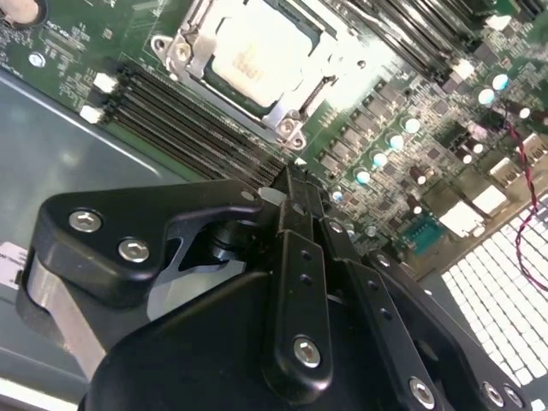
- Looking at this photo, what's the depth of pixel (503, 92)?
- Somewhere near 19.1 cm.
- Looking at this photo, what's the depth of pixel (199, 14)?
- Somewhere near 16.9 cm.
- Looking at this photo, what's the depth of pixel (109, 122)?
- Somewhere near 19.4 cm.
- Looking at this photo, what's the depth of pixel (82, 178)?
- Somewhere near 20.0 cm.
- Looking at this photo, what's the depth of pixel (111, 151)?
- Somewhere near 20.1 cm.
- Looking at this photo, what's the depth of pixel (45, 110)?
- Somewhere near 19.0 cm.
